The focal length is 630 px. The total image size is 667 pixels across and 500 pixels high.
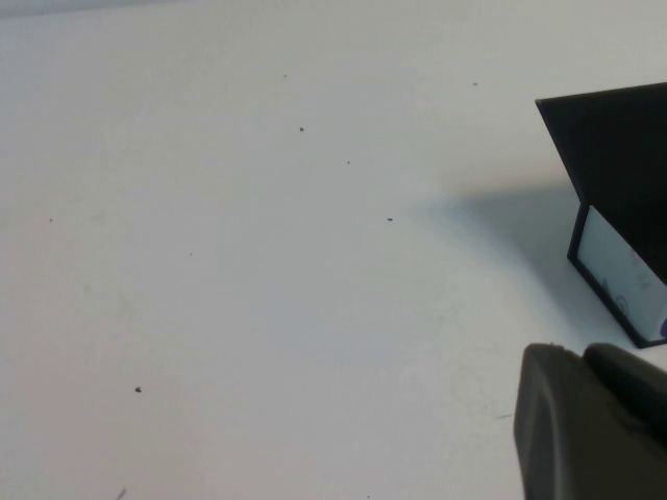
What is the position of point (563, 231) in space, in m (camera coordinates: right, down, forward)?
(0.120, -0.017, 0.327)

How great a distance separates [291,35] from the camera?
0.510 meters

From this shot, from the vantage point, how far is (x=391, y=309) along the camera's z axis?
0.949 ft

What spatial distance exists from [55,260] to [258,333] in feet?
0.386

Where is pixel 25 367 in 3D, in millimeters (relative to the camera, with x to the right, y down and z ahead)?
(-129, 44, 271)

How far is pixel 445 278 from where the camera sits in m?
0.303

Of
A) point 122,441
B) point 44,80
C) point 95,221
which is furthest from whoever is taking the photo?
point 44,80

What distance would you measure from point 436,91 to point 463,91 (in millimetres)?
18

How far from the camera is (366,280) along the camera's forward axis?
0.997ft

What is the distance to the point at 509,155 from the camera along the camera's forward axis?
377 mm

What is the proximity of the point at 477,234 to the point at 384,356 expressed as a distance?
0.311 ft

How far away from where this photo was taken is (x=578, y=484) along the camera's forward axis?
6.4 cm

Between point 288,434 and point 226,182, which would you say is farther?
point 226,182

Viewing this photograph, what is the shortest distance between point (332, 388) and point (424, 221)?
0.384ft

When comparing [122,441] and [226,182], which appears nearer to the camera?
[122,441]

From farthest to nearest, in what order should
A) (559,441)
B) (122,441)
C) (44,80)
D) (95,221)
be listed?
1. (44,80)
2. (95,221)
3. (122,441)
4. (559,441)

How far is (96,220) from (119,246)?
0.028m

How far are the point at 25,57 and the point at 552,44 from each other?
1.331 feet

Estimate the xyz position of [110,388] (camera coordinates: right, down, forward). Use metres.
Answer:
(-0.090, 0.051, 0.262)

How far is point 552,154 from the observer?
1.239 ft

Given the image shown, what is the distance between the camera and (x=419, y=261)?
0.312 m

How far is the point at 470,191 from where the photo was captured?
35.3 centimetres

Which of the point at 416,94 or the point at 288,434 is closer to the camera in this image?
the point at 288,434
